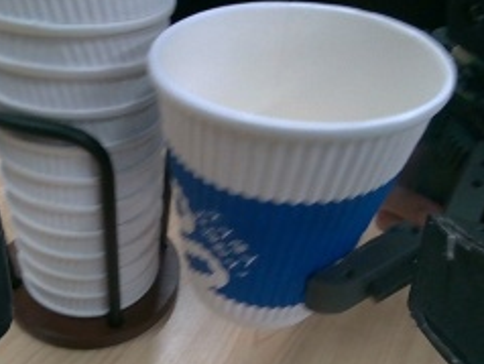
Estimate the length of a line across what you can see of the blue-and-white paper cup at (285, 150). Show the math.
Real span: about 7.4 cm
Opposite edges: (148, 63), (377, 208)
Span in the image = sqrt((377 - 148)^2 + (208 - 63)^2) = 271 px
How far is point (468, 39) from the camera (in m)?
0.16
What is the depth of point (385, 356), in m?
0.25
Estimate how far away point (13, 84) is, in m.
0.15
